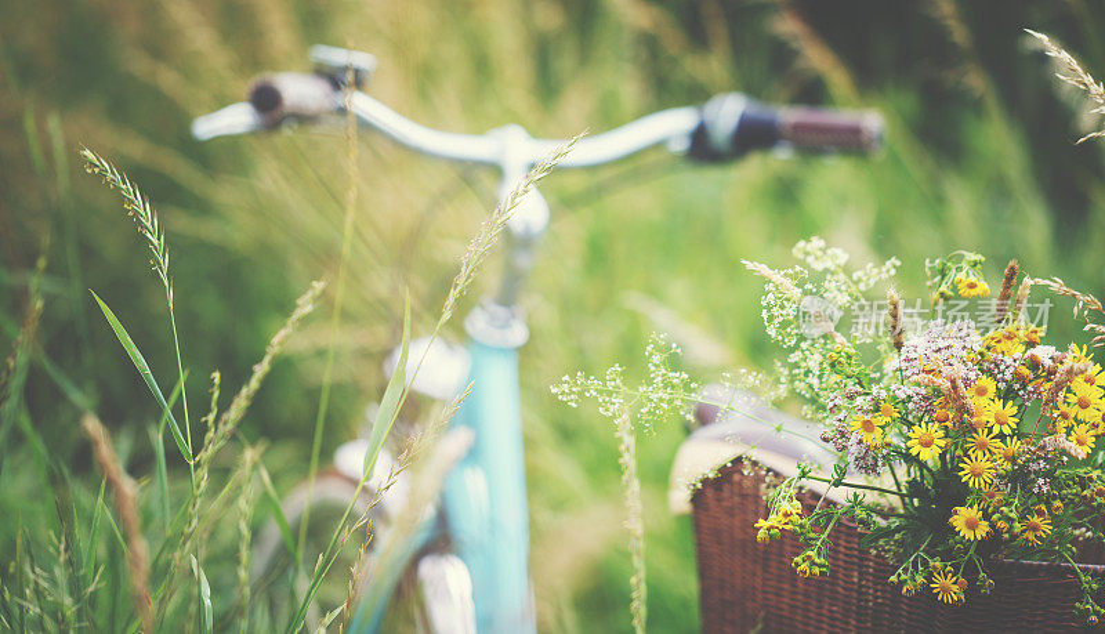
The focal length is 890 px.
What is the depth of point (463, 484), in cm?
73.3
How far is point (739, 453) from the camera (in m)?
0.46
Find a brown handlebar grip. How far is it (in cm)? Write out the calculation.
Location: (830, 130)
Edges: (779, 126), (881, 134)
Size in the image = √((881 - 779)² + (134 - 126)²) = 102 px
Physical size ≈ 8.6 cm
Depth = focal length · physical size / size in the image = 890 · 8.6 / 102 = 75.0 cm
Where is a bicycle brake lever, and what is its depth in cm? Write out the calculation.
Location: (228, 122)
Edges: (192, 130), (260, 115)
Size in the image = √((260 - 192)² + (130 - 115)²) = 70 px
Physical size ≈ 5.4 cm
Depth = focal length · physical size / size in the image = 890 · 5.4 / 70 = 68.7 cm
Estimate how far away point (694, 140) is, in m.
0.78
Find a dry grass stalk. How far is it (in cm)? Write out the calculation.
Location: (235, 415)
Edges: (171, 567), (315, 282)
Size in the image = √((315 - 171)² + (567 - 282)²) = 319 px
Physical size ≈ 18.0 cm
Depth = focal length · physical size / size in the image = 890 · 18.0 / 319 = 50.2 cm
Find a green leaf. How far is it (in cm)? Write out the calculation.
Location: (390, 399)
Edges: (369, 477), (409, 296)
Size in the image = √((409 - 369)² + (477 - 296)²) = 185 px
Physical size ≈ 10.4 cm
Depth = focal length · physical size / size in the image = 890 · 10.4 / 185 = 50.0 cm
